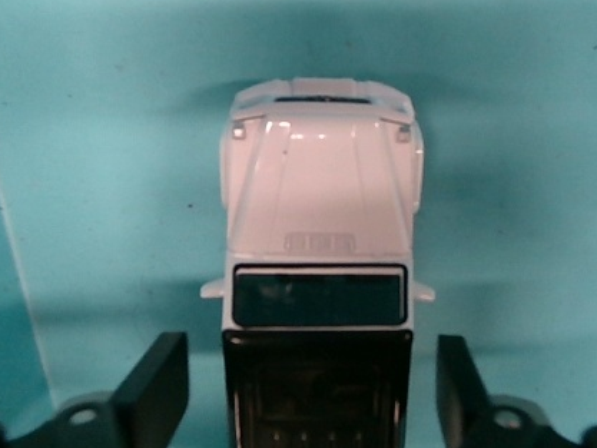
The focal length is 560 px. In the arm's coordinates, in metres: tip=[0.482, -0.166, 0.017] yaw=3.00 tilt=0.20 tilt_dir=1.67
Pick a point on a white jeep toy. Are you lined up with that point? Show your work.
White jeep toy: pixel (321, 229)
Spot straight below the gripper: (316, 359)
Gap right in the picture ≈ 0.004 m
Gap up in the picture ≈ 0.053 m
Picture right, in the arm's axes = (cos(yaw), sin(yaw)) = (cos(3.00), sin(3.00)) = (-0.990, 0.141)
Picture up, in the arm's axes = (-sin(yaw), cos(yaw)) = (-0.141, -0.990)
Move = gap right × picture right + gap up × picture up = 0.004 × (-0.990, 0.141) + 0.053 × (-0.141, -0.990) = (-0.011, -0.052) m
Goal = tip + move = (0.482, -0.166) + (-0.011, -0.052) = (0.471, -0.218) m
Length of the move = √((-0.011)² + (-0.052)²) = 0.053 m
Lined up (within 0.02 m)? 0.053 ≥ 0.02, so no
